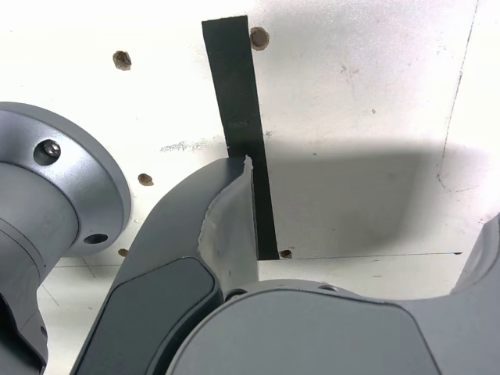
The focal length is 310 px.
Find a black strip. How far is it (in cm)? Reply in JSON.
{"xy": [226, 37], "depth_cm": 13.2}
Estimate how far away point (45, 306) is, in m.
0.264
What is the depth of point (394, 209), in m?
0.180
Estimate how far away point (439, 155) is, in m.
0.158
